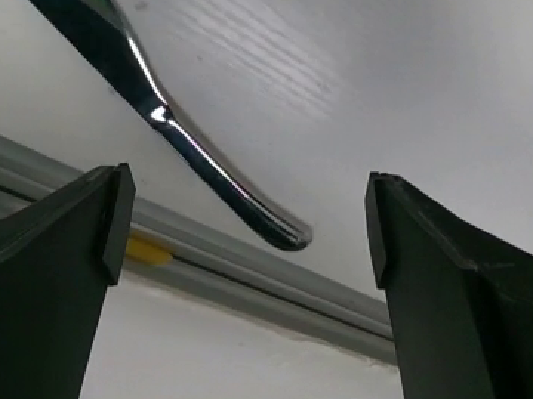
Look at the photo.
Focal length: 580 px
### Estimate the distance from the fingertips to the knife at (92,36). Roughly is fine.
Approx. 91 mm.

